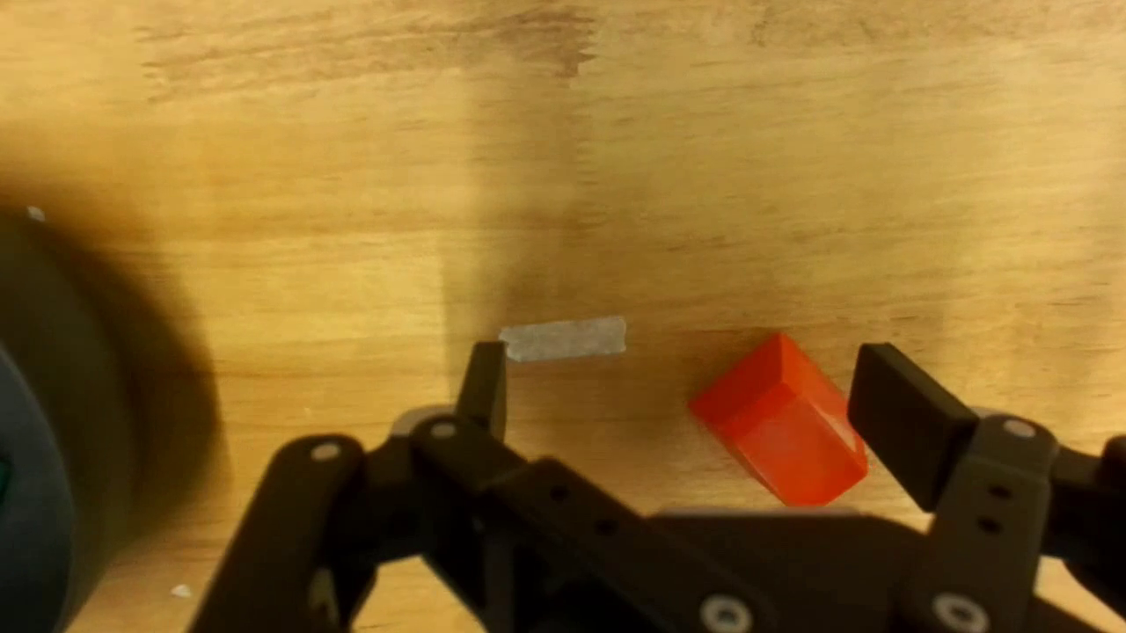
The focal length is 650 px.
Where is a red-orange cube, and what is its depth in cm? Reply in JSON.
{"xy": [771, 407], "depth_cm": 18.0}
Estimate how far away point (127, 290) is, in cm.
21.5
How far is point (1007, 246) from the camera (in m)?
0.19
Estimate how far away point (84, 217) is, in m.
0.21
